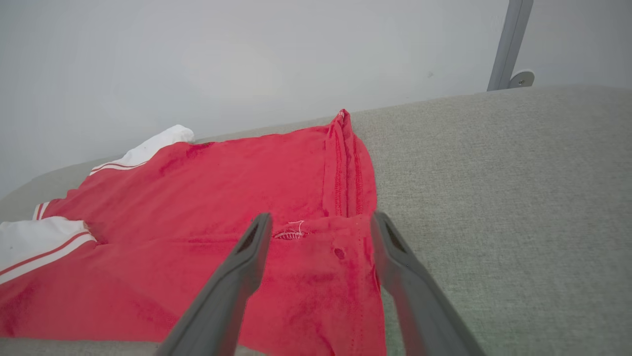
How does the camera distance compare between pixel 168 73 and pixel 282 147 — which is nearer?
pixel 282 147

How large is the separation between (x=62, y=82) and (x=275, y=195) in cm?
59.2

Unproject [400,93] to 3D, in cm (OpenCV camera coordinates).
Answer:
(16.7, -16.1, 47.4)

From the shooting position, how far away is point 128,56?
0.443 meters

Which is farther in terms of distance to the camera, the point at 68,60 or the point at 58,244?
the point at 68,60

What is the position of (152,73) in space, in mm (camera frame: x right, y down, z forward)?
(-318, -201, 469)

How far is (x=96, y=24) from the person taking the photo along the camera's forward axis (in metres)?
0.391

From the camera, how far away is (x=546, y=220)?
0.163 metres

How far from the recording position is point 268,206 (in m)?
0.226

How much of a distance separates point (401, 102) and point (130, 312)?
50.6 centimetres

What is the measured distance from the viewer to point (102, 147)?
2.021 feet

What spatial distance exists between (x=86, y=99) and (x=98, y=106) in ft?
0.083

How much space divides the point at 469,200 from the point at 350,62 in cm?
33.8

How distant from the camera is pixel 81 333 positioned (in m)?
0.187

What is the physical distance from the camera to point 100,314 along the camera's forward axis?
0.189 m

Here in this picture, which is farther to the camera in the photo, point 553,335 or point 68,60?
point 68,60

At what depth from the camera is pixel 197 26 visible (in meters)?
0.399
